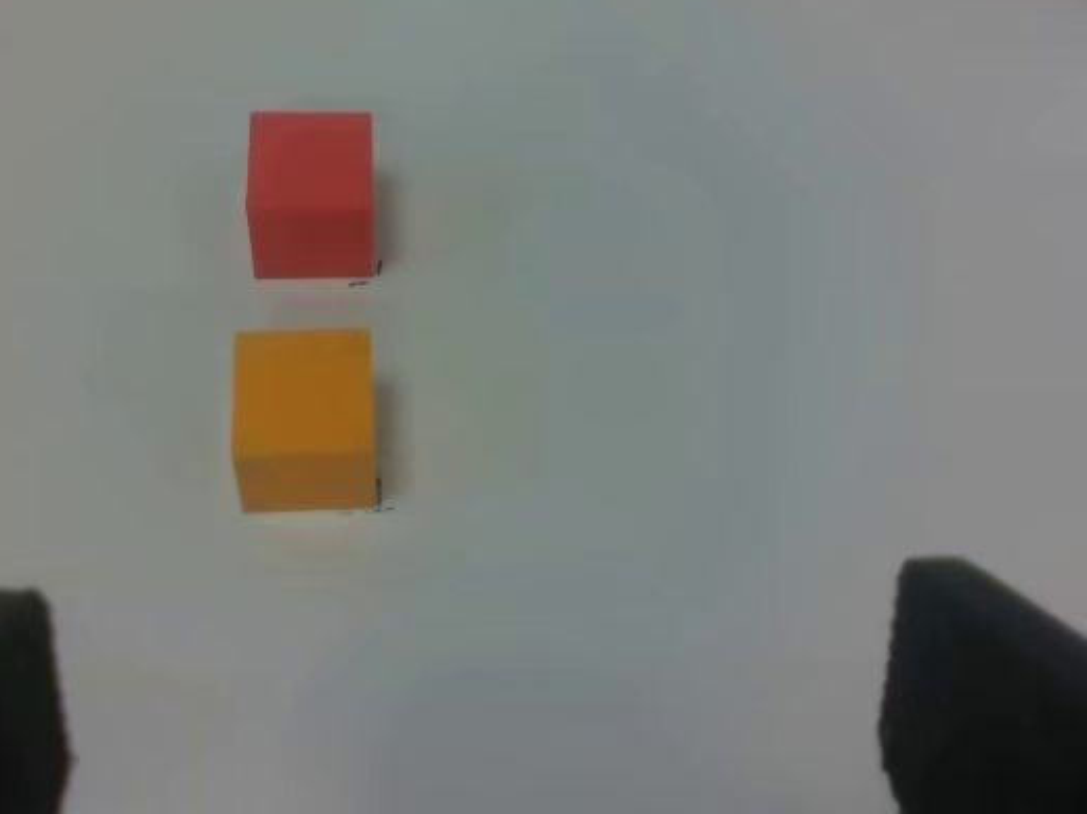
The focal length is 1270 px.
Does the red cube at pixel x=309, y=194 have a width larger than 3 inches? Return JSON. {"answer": false}
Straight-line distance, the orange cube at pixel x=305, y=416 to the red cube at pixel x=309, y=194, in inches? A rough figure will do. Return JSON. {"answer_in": 3}
